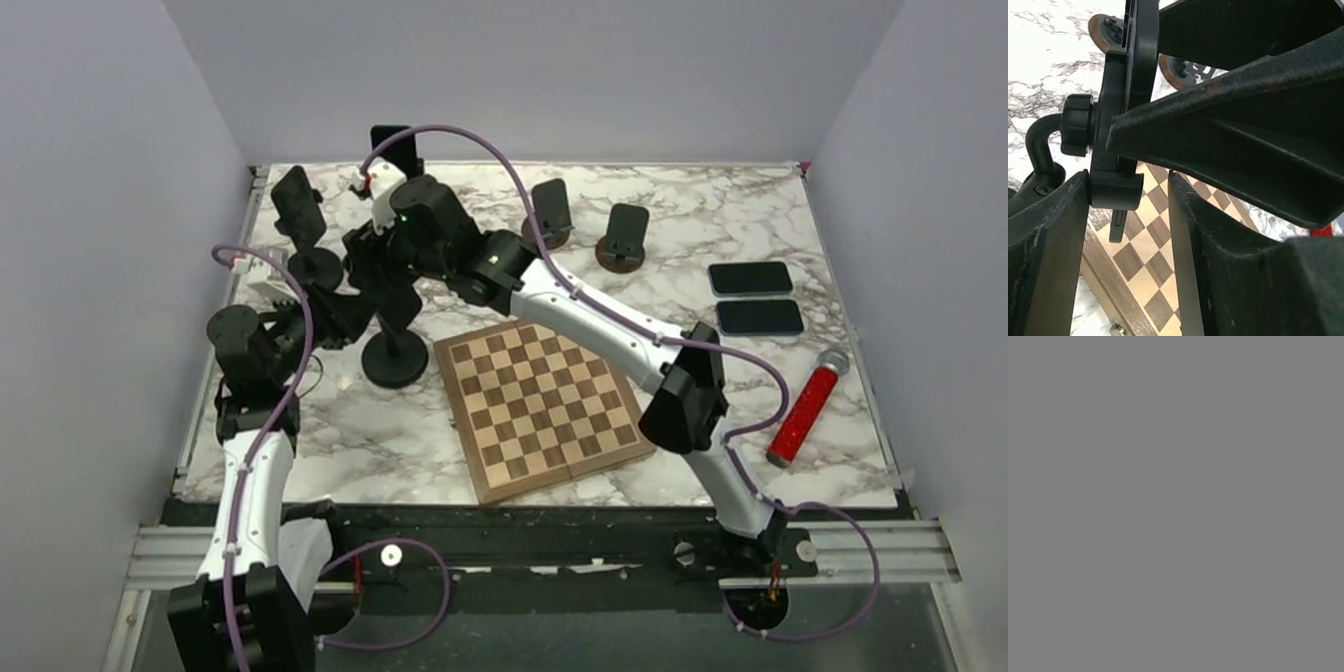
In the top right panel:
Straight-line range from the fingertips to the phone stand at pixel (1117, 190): 0.013 meters.
